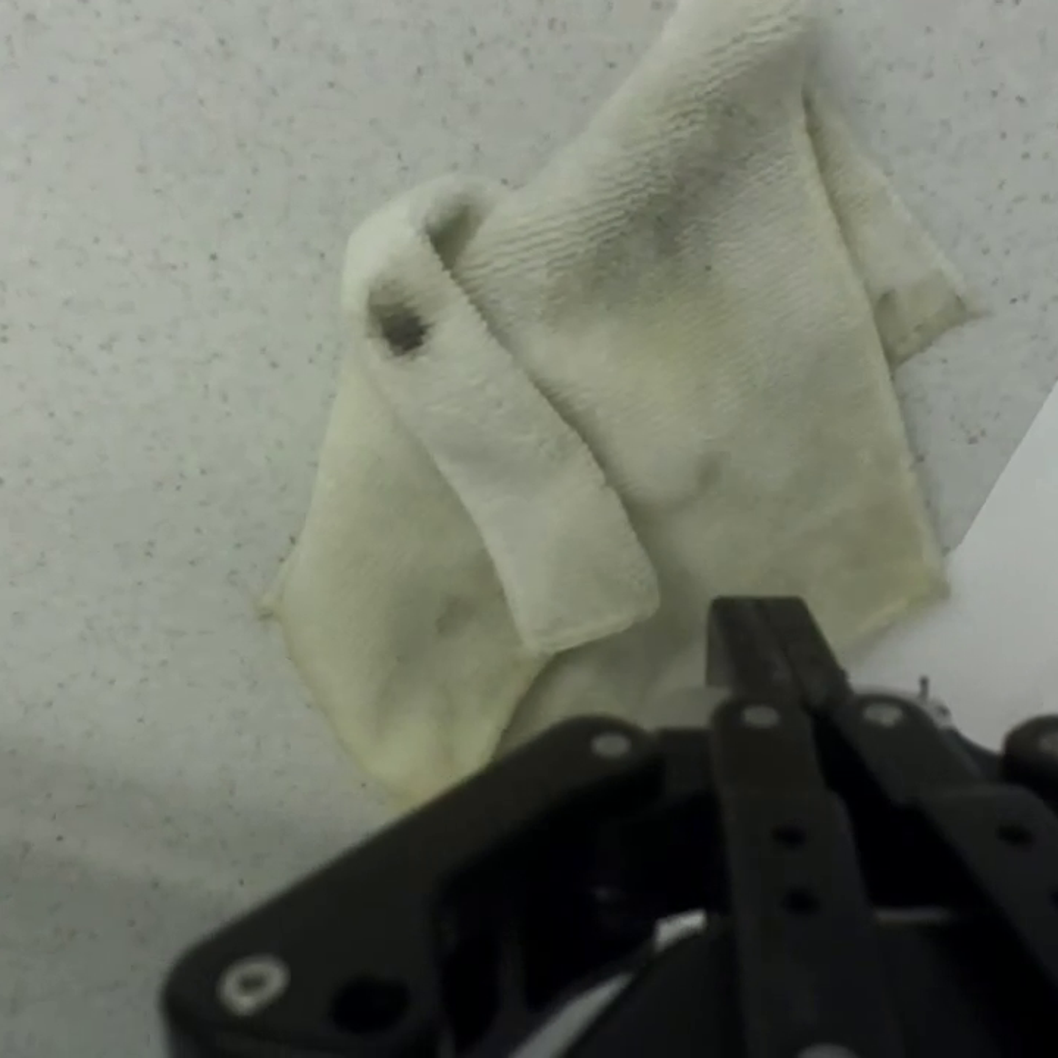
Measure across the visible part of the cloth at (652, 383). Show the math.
True size ≈ 18.2 cm
Endpoints: (280, 579), (926, 239)
Size in pixels = √((926 − 280)² + (579 − 239)²) = 730 px
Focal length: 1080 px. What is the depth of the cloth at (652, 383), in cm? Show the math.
Depth = focal length × true size / size in pixels = 1080 × 18.2 / 730 = 26.9 cm
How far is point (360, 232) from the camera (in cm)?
24.7
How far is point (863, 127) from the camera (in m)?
0.239
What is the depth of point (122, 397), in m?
0.267
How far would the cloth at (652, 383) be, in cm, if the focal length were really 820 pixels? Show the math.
Depth = focal length × true size / size in pixels = 820 × 18.2 / 730 = 20.4 cm
